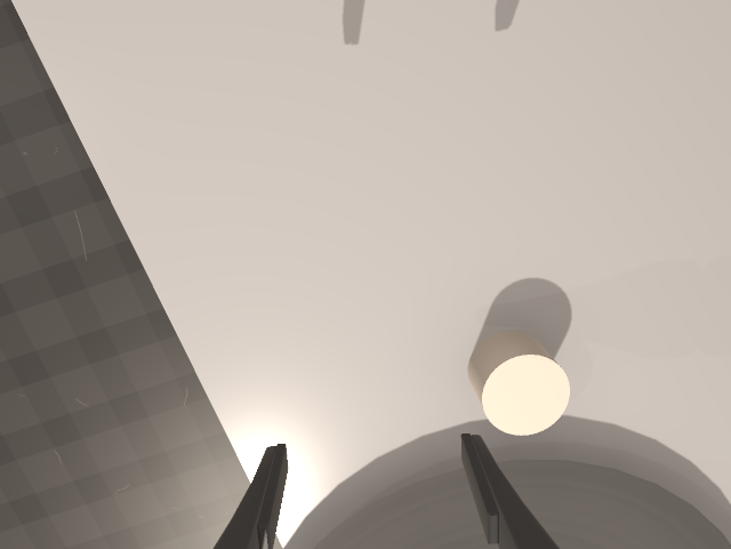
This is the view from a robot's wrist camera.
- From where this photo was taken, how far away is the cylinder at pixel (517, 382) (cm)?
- 24.4 centimeters
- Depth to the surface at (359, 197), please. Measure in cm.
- 24.6 centimeters
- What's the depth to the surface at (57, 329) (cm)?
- 25.5 centimeters
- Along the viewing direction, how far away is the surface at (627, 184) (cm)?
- 25.1 centimeters
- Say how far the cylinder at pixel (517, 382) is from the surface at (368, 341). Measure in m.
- 0.064 meters
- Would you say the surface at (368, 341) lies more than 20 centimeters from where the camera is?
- yes
